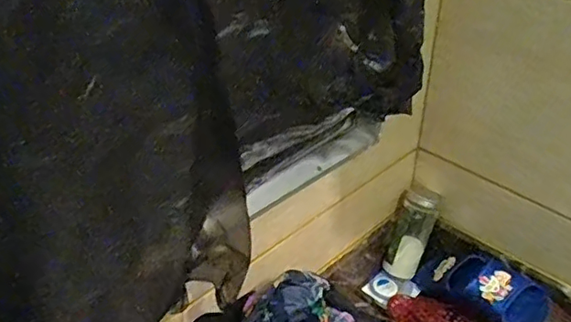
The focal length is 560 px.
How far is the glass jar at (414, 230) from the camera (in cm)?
99.0
